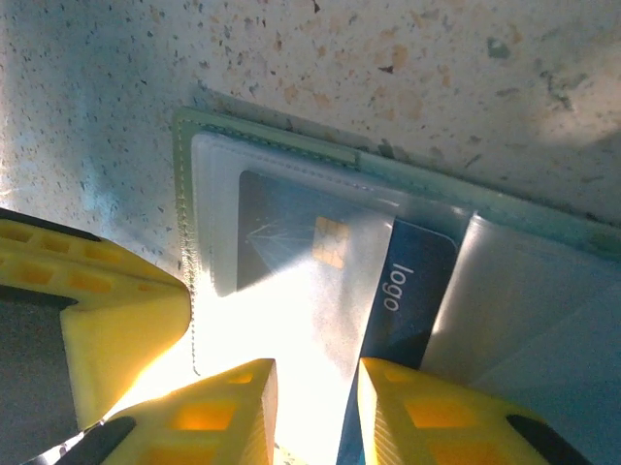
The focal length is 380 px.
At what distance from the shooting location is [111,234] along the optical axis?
17.3cm

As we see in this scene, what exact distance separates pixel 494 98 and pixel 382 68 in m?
0.02

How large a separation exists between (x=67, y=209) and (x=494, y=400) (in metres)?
0.21

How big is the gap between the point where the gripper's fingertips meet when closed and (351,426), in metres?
0.02

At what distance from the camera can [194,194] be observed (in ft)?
0.38

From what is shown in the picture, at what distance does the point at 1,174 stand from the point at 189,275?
20.3 centimetres

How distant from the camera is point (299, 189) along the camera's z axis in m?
0.09

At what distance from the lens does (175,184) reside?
0.13 metres

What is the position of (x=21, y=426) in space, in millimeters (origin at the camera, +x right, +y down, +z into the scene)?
(-67, 44, 86)

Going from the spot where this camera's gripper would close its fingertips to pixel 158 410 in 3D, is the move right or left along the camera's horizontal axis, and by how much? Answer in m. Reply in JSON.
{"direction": "left", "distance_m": 0.028}

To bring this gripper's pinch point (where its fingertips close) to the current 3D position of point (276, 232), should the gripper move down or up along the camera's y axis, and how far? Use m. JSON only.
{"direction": "up", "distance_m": 0.036}

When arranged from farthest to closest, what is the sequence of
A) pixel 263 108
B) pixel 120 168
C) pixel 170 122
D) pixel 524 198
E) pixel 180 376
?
pixel 180 376, pixel 120 168, pixel 170 122, pixel 263 108, pixel 524 198

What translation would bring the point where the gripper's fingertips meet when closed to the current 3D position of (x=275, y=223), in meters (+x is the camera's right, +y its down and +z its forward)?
(-0.011, -0.038, 0.004)

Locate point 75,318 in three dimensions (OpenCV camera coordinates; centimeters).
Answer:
(-5.3, 1.8, 8.4)

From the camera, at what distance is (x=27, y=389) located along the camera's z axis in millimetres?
84

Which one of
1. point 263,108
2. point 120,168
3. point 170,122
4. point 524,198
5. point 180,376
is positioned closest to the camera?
point 524,198

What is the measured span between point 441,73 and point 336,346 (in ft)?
0.22

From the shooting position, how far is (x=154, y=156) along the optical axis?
0.433 feet

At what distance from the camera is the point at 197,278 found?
0.13 meters

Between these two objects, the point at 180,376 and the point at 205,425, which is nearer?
the point at 205,425

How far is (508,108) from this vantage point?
6.4 cm

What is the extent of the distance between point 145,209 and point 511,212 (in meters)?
0.13

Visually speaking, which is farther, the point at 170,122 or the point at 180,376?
the point at 180,376

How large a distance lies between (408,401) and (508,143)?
1.94 inches

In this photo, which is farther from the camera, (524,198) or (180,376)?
(180,376)

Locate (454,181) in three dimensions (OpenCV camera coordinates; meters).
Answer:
(0.027, -0.010, 0.071)

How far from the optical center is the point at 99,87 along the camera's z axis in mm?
140
